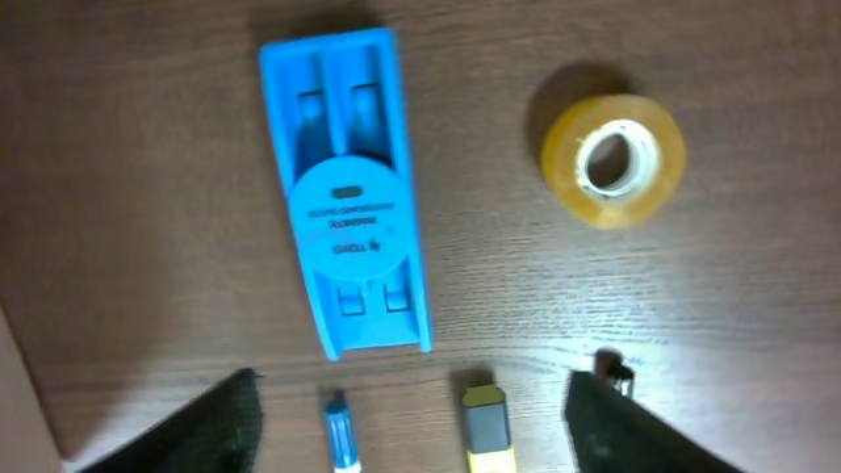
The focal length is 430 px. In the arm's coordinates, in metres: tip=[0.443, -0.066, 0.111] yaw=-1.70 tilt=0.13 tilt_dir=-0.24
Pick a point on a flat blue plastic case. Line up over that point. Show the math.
Flat blue plastic case: at (348, 196)
Going straight down, the gripper lands at: (414, 251)
Offset right in the picture ≈ -0.027 m
Offset up in the picture ≈ 0.024 m
Picture right, in the arm's axes = (cos(yaw), sin(yaw)) = (cos(-1.70), sin(-1.70)) = (-0.129, -0.992)
Picture up, in the arm's axes = (-sin(yaw), cos(yaw)) = (0.992, -0.129)
Move = offset right · picture right + offset up · picture up = -0.027 · (-0.129, -0.992) + 0.024 · (0.992, -0.129) = (0.027, 0.024) m
Goal = tip + move = (0.443, -0.066) + (0.027, 0.024) = (0.470, -0.042) m
Distance to move = √(0.027² + 0.024²) = 0.036 m
Lined up before the move (within 0.02 m)? 0.036 ≥ 0.02, so no
